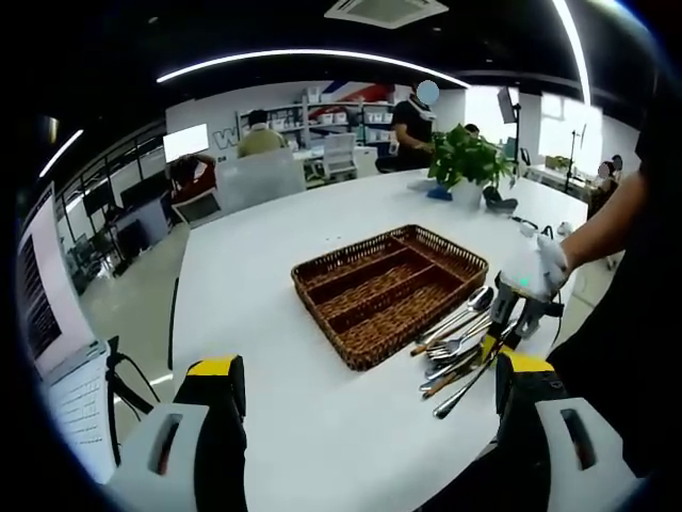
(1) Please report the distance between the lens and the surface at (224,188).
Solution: Approximately 36.8 inches
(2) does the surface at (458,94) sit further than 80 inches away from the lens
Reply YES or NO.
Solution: YES
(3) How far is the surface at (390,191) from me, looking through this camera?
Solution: Approximately 40.2 inches
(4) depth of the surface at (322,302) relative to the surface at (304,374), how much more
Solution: Approximately 4.7 inches
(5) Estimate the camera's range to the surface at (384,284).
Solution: Approximately 18.2 inches
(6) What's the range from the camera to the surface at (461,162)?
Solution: Approximately 28.0 inches
